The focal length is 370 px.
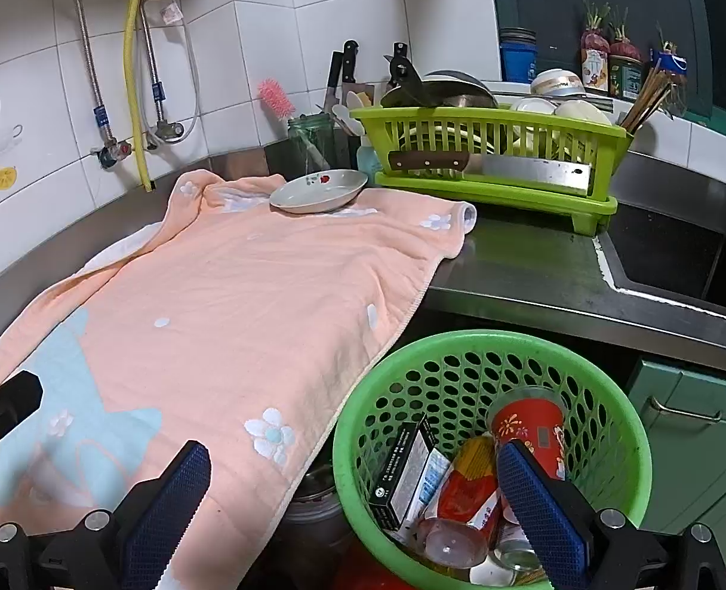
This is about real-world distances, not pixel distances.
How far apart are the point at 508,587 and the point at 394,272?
1.082ft

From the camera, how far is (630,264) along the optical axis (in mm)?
408

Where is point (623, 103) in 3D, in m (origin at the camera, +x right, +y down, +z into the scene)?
(0.562, -0.441, 0.571)

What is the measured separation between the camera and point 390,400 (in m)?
0.340

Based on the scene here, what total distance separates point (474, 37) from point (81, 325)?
0.900 meters

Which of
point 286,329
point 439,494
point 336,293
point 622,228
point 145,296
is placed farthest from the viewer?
point 622,228

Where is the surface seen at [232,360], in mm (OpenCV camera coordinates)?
(-116, 56, 309)

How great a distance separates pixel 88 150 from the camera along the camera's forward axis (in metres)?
0.499

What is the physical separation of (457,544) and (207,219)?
702 mm

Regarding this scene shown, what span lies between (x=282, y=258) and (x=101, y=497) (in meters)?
0.351

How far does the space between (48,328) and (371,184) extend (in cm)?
60.2

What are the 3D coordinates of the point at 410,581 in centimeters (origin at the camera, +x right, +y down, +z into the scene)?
(3.1, 17.1, 17.0)

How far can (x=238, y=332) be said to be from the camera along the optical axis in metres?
0.343

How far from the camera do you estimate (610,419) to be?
0.884ft

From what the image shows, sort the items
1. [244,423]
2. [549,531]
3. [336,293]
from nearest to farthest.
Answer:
[549,531]
[244,423]
[336,293]

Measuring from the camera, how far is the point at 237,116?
70.5 cm

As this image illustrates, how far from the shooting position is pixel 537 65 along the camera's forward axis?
0.639 metres

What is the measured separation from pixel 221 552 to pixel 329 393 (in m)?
0.162

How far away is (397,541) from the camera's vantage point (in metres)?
0.296

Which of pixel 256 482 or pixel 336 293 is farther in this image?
pixel 336 293

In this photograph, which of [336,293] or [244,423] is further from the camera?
[336,293]

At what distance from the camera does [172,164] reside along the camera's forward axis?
27.28 inches

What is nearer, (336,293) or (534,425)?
(534,425)
